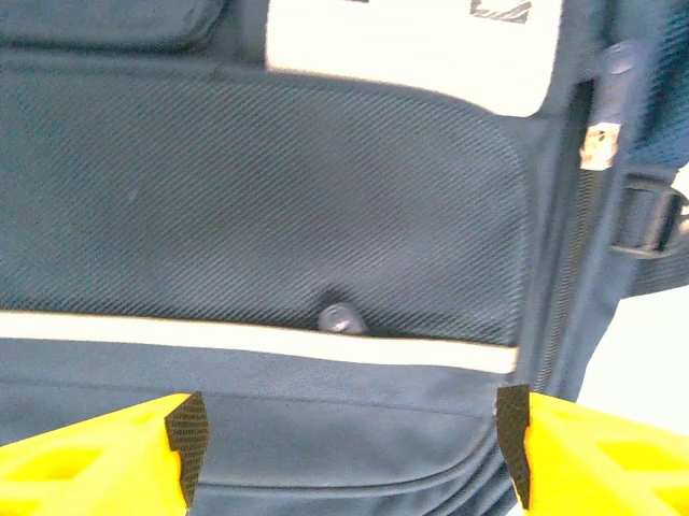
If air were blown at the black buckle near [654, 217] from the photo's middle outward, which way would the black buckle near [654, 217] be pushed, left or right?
right
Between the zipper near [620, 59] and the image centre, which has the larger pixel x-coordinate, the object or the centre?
the object
